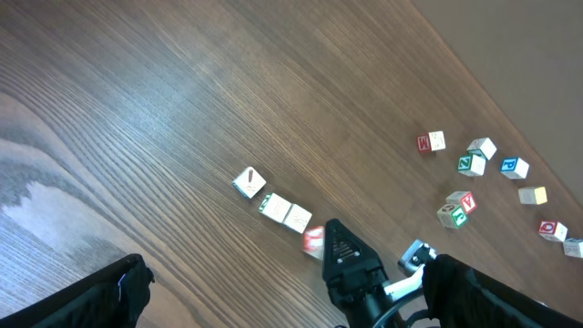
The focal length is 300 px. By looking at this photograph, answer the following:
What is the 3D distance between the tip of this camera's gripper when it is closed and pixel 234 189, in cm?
31.9

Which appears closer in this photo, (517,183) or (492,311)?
(492,311)

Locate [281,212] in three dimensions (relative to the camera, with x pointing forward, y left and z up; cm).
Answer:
(39.2, 1.4, -6.3)

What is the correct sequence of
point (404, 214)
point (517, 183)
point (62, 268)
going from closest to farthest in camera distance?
point (62, 268)
point (404, 214)
point (517, 183)

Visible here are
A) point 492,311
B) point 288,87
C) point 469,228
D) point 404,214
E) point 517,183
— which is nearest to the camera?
point 492,311

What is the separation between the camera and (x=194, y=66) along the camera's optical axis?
402mm

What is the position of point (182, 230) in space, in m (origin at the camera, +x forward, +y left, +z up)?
(0.380, 0.141, -0.084)

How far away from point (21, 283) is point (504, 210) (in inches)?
29.40

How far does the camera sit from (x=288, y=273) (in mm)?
419

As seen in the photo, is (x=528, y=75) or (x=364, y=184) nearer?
(x=364, y=184)

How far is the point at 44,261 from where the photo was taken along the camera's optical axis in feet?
1.09

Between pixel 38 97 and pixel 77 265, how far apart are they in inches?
7.94

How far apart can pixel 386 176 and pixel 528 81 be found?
41.3 centimetres

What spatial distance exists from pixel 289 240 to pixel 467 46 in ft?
1.65

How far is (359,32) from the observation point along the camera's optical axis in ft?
1.61

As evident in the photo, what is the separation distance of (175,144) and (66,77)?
5.77 inches

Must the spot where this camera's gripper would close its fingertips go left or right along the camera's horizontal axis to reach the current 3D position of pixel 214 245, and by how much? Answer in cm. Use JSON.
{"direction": "left", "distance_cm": 10.1}

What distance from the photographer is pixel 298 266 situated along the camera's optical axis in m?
0.42

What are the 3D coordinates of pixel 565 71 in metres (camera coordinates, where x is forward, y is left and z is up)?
(0.651, -0.608, 0.208)

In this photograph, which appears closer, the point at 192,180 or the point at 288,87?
the point at 192,180

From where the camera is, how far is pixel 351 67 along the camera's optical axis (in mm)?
480

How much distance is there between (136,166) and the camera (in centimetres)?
36.9

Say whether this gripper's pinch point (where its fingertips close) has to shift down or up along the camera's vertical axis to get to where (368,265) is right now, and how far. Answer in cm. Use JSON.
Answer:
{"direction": "down", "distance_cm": 7.5}

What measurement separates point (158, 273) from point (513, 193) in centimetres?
63.9

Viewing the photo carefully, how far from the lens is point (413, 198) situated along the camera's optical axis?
19.56 inches

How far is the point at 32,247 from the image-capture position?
330 mm

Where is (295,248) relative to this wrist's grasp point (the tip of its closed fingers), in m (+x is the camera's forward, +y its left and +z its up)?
(0.330, -0.006, -0.086)
